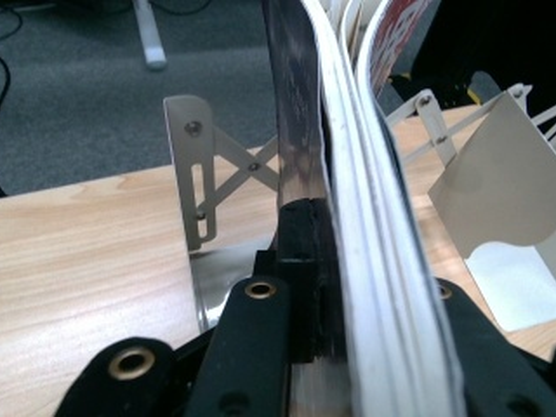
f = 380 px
How much distance separates the camera from the point at (153, 329) (inches)? Number only.
11.5

Distance of the point at (525, 327) from the lens (inches)? Number only.
12.9

The point at (146, 164) nearer to the lens than the point at (131, 297)? Write 1 for yes and 0 for no.
0

Which is nearer in depth, the point at (431, 30) or the point at (37, 155)?
point at (37, 155)

Tell me how far into the scene the point at (211, 49) sits, measured from the camera. Answer in inches. Number only.
59.6

